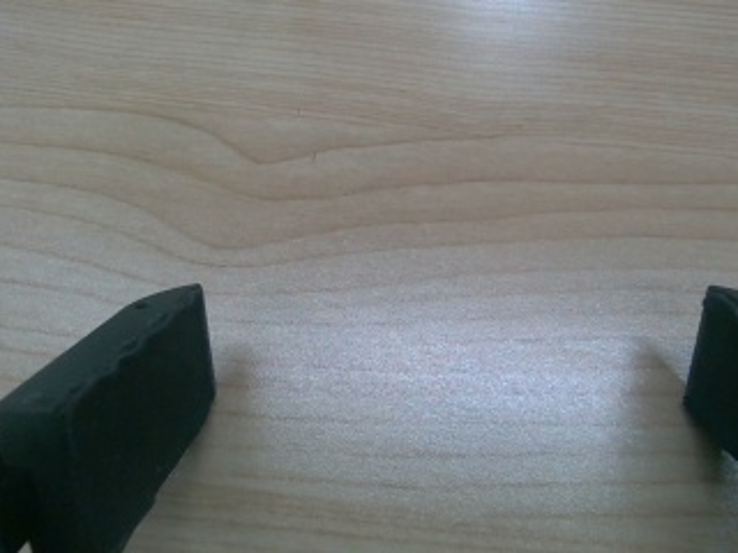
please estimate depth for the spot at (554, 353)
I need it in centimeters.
Depth: 9.8 centimeters.
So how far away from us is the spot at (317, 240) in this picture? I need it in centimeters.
Looks like 11.3 centimeters.
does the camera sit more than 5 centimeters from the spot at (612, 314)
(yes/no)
yes
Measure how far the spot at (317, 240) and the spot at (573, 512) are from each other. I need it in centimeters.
The distance is about 7.4 centimeters.
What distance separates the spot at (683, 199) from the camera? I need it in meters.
Roughly 0.112 meters.
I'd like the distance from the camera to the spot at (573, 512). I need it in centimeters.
Roughly 8.6 centimeters from the viewpoint.
